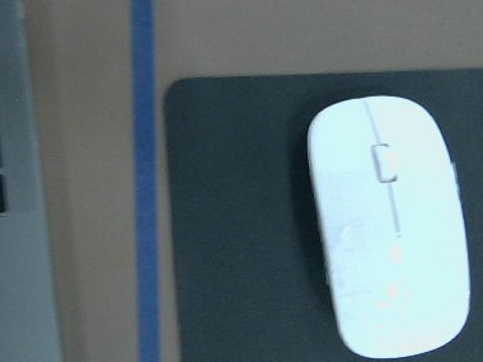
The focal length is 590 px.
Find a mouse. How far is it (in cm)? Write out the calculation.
Pixel: (379, 161)
Endpoints: (371, 97), (411, 354)
Size in the image = sqrt((411 - 371)**2 + (354 - 97)**2) = 260 px
Real size ~ 11.3 cm
Distance from the camera = focal length * real size / size in the image = 590 * 11.3 / 260 = 25.6 cm
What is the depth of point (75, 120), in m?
0.258
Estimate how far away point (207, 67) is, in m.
0.259
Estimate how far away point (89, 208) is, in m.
0.261
